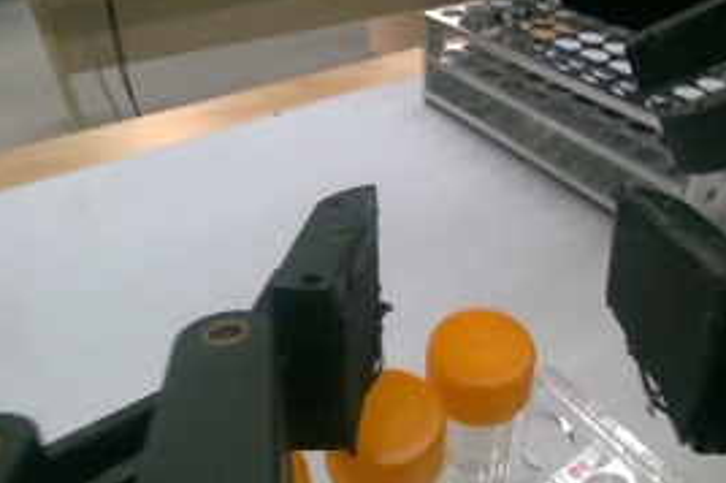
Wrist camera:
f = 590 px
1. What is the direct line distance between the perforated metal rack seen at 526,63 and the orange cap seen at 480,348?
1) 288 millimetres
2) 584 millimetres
1) 288 millimetres
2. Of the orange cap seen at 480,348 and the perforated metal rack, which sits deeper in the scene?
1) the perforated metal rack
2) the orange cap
1) the perforated metal rack
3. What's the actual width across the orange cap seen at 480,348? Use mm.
19 millimetres
